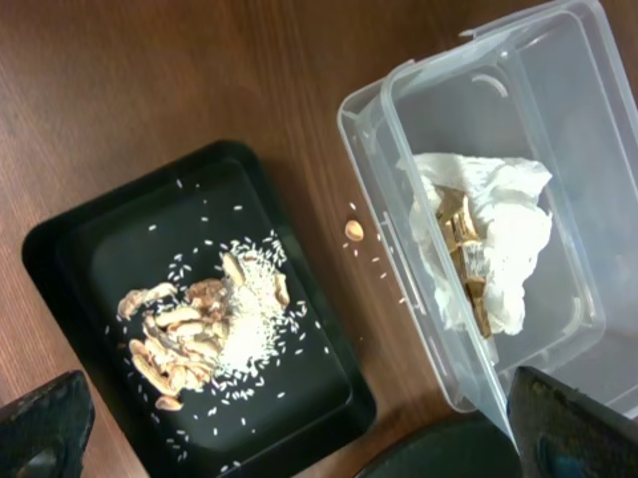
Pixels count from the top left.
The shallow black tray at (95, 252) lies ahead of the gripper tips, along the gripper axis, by twenty-four centimetres.
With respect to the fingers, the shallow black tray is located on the left.
